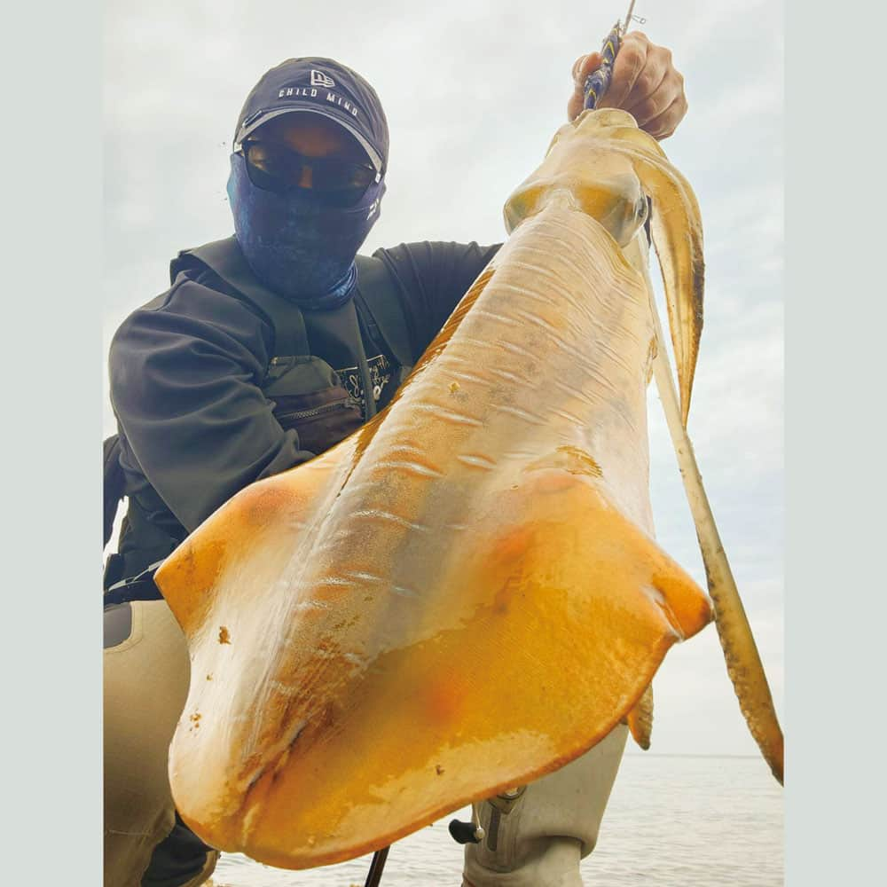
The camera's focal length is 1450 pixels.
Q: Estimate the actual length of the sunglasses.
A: 0.16 m
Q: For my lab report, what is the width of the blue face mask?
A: 0.18 m
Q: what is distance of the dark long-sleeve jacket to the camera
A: 1.58 m
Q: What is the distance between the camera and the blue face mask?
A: 1.72 m
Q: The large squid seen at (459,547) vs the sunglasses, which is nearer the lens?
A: The large squid
